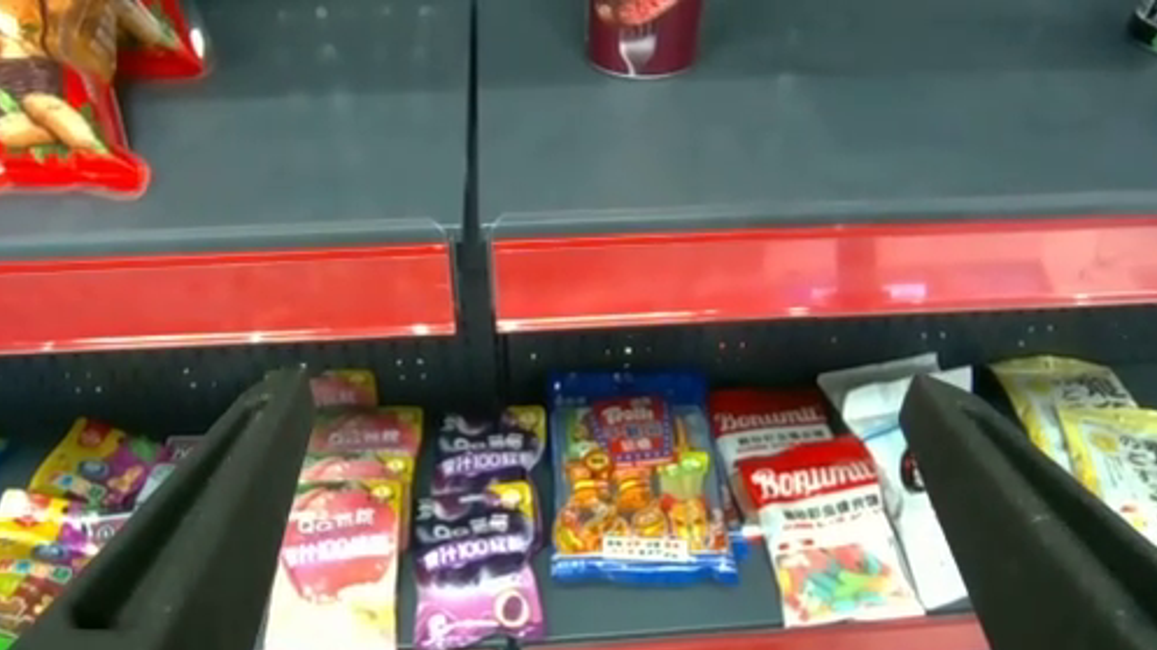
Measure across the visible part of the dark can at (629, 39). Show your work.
Real size ~ 5.9 cm
Opposite edges: (587, 39), (697, 39)
Size in the image = 697 - 587 = 110 px
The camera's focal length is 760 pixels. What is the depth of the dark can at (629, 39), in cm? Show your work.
Distance = focal length * real size / size in the image = 760 * 5.9 / 110 = 40.8 cm
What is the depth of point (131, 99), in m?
0.404
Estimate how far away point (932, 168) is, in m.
0.339
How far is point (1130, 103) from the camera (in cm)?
38.4
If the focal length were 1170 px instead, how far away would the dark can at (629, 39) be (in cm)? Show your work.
Distance = focal length * real size / size in the image = 1170 * 5.9 / 110 = 62.8 cm
